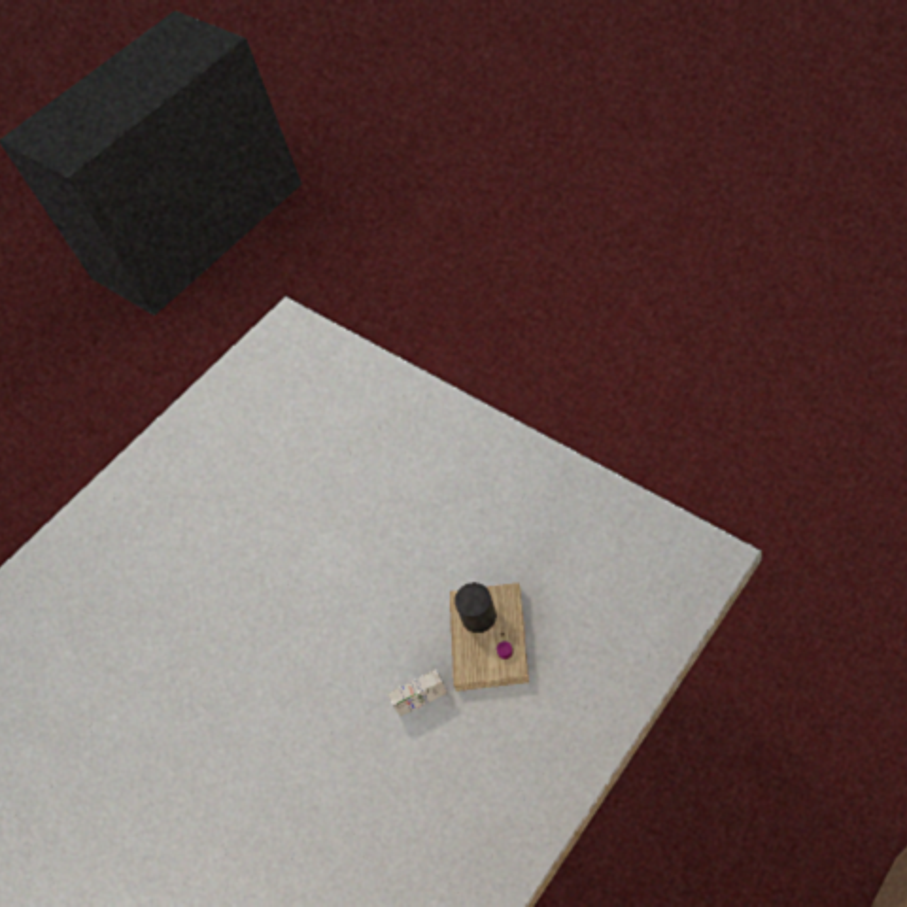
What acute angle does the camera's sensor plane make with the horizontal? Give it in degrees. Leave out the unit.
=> 35
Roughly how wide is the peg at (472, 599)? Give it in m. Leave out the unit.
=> 0.040
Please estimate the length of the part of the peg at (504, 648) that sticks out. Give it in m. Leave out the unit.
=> 0.010
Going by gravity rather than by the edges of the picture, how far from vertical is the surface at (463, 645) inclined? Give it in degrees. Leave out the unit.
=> 90
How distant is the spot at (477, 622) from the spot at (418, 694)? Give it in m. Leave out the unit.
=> 0.096
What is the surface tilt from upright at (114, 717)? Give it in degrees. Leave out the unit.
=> 90
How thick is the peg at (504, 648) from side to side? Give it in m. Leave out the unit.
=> 0.017
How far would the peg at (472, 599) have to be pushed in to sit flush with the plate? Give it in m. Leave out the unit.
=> 0.045
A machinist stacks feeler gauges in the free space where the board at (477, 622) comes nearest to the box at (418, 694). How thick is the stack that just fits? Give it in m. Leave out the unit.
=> 0.009
